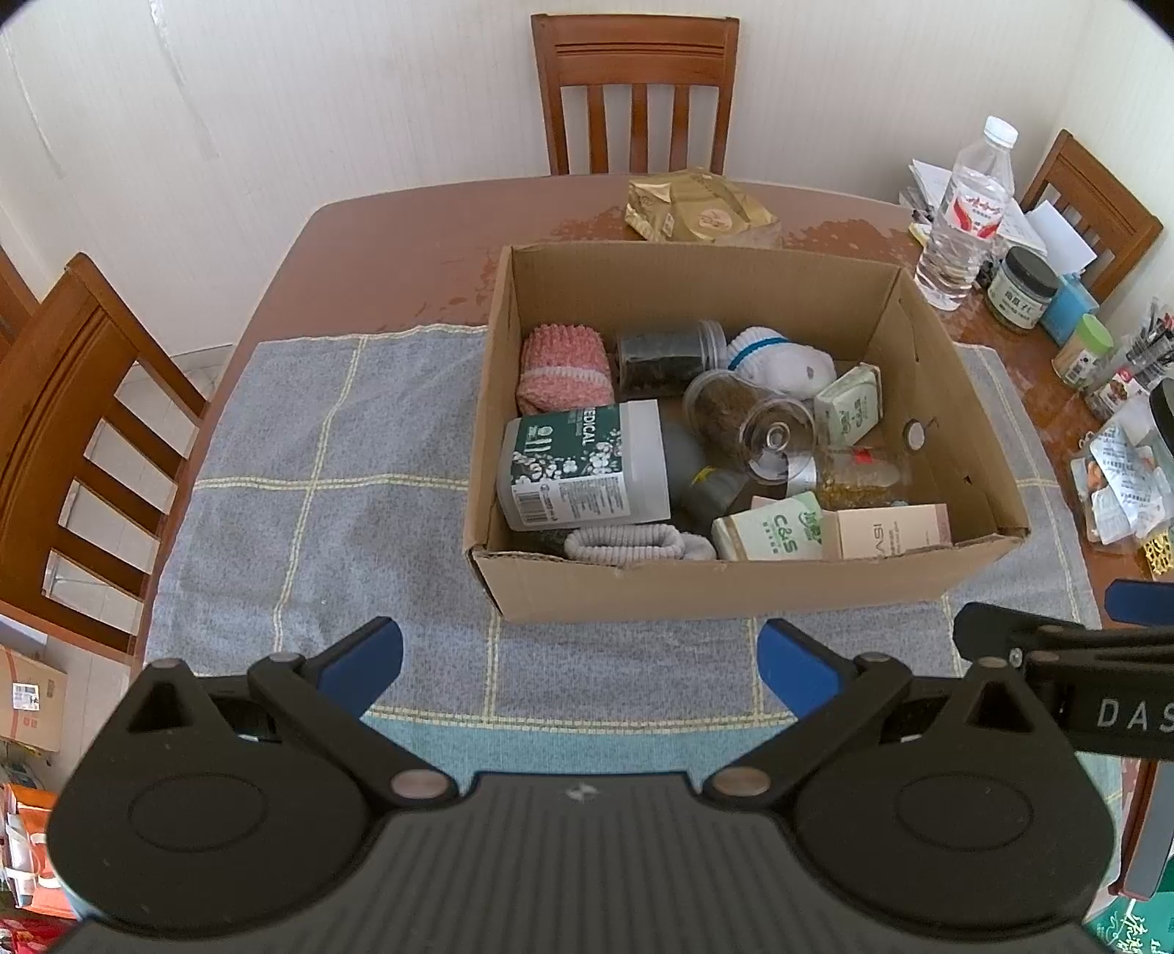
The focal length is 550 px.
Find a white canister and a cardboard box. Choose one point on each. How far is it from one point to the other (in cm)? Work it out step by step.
White canister: pixel (584, 467), depth ≈ 25.6 cm
Cardboard box: pixel (734, 588), depth ≈ 24.2 cm
Gap across the image ≈ 8.9 cm
Depth gap = 25.6 − 24.2 = 1.4 cm
Straight-line distance = √(gap across the image² + depth gap²) = √(8.9² + 1.4²) = 9.0 cm
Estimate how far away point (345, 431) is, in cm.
38.2
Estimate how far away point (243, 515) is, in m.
0.347
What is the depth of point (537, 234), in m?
0.508
